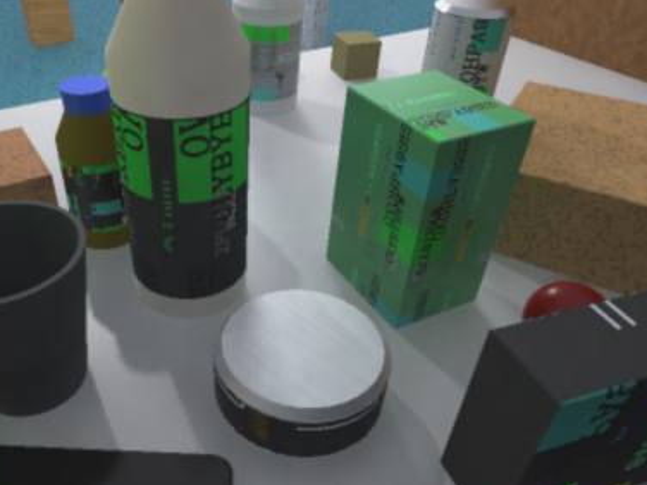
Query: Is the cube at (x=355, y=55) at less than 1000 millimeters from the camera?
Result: Yes
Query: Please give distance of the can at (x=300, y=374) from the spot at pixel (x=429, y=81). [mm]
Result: 177 millimeters
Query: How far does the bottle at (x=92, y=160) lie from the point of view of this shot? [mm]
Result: 341 millimeters
